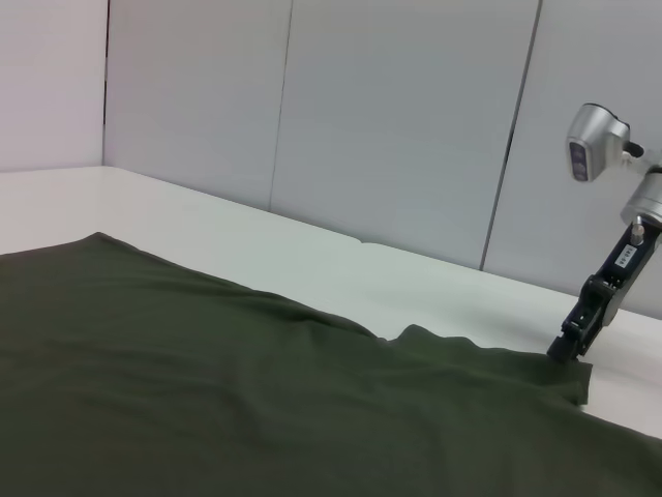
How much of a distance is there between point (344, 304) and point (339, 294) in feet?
0.109

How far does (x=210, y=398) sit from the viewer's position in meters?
0.481

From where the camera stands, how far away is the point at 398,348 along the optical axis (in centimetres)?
60.4

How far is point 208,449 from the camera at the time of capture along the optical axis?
1.374 feet

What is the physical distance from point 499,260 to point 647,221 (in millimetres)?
351

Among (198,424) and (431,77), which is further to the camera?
(431,77)

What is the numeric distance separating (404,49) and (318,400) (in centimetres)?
60.4

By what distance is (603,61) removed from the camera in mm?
802

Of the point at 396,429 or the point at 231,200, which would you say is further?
the point at 231,200

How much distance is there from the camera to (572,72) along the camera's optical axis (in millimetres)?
820

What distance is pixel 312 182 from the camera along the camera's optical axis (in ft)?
3.418

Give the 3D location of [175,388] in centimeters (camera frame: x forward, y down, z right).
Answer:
(48.6, 10.4, -11.4)

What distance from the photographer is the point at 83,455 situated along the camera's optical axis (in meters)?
0.398

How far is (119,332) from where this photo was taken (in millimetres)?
567

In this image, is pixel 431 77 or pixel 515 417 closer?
pixel 515 417

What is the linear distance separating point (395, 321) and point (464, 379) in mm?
140

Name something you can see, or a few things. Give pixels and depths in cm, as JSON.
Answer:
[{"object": "wall panels", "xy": [392, 124], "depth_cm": 95.1}]

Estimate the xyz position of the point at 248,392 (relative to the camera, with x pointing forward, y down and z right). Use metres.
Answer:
(0.495, 0.109, -0.059)
